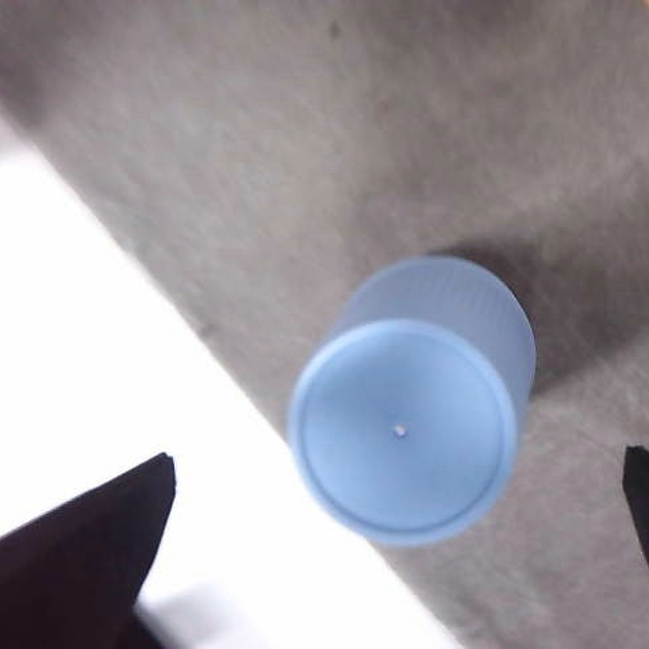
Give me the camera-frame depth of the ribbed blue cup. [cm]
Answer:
I'd estimate 15.0 cm.
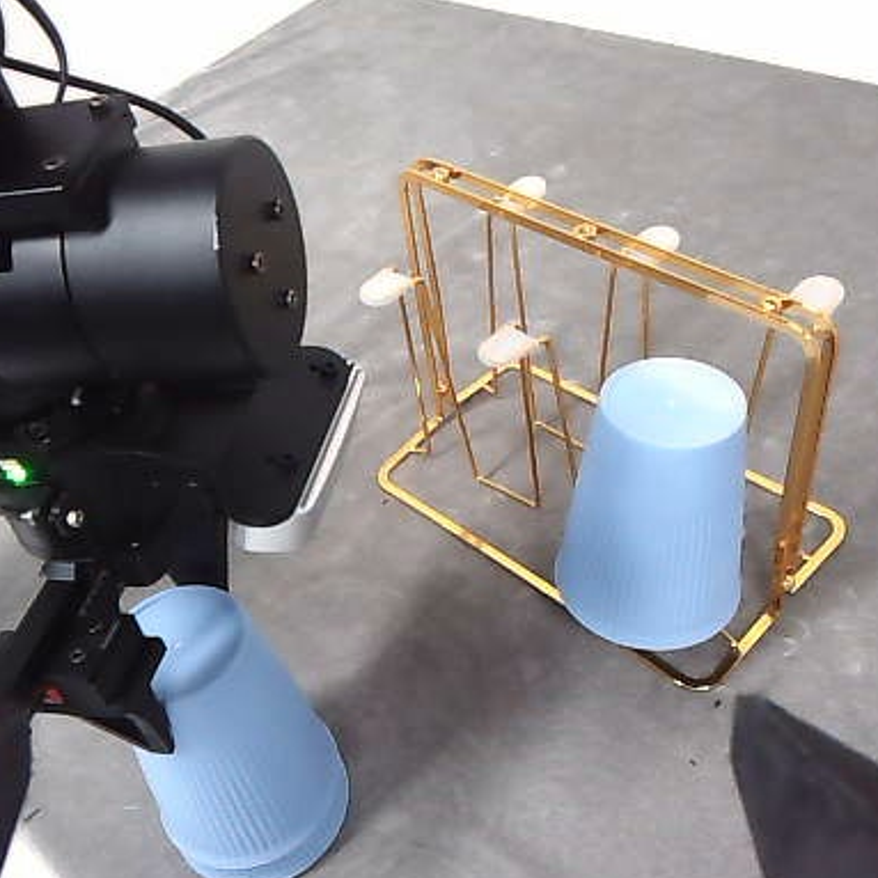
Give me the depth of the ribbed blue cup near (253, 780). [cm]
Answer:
I'd estimate 41.3 cm.
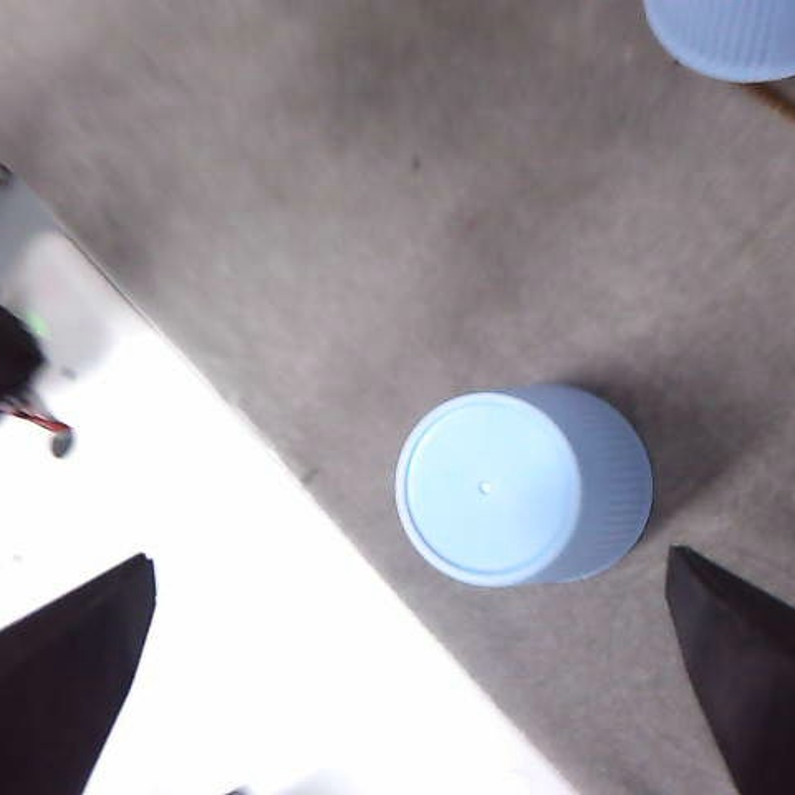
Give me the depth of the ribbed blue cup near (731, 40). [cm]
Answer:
I'd estimate 25.0 cm.
